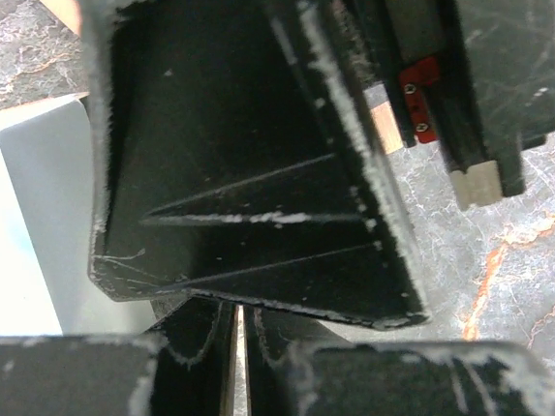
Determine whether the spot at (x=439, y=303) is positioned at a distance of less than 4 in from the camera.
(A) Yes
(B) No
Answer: B
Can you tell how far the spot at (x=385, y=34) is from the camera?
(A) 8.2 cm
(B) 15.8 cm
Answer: A
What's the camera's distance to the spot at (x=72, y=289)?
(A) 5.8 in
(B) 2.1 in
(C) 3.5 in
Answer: A
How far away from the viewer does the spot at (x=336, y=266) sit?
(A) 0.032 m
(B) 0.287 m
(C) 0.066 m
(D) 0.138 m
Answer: C
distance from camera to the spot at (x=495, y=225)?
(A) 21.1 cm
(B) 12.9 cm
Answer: A
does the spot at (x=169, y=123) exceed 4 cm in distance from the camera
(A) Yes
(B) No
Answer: A
